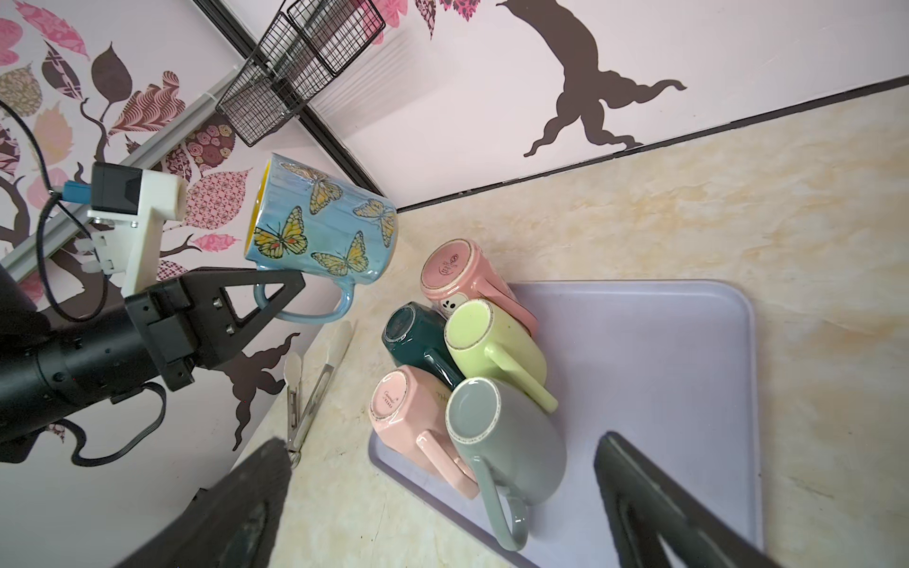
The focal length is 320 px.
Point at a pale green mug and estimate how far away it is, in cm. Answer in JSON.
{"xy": [494, 350], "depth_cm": 30.1}
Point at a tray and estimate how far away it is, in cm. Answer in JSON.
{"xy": [648, 348], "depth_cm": 31.1}
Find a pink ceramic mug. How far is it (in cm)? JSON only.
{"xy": [412, 395], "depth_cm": 30.4}
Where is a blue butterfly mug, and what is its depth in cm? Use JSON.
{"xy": [323, 227], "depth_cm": 26.1}
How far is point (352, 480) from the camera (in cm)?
43.0
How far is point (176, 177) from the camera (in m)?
0.234
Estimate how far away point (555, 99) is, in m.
0.528
